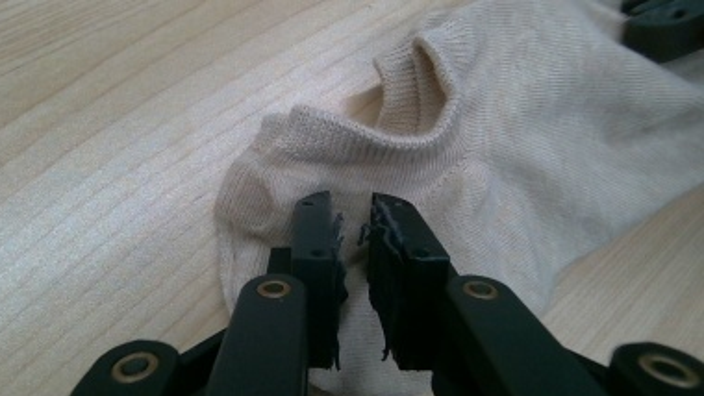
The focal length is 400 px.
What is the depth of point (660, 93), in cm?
11.9
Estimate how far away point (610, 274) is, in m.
0.135
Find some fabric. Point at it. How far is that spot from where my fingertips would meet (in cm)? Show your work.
Where the fingertips would meet: pixel (347, 245), depth ≈ 11.2 cm
Fabric: pixel (536, 137), depth ≈ 11.3 cm
Forward = object depth − fingertip depth = 11.3 − 11.2 = 0.1 cm
Right of the fingertips ≈ 5.4 cm
Down from the fingertips ≈ -3.0 cm
Total distance = √(forward² + right² + down²) = √(0.1² + 5.4² + (-3.0)²) = 6.2 cm
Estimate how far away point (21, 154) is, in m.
0.099
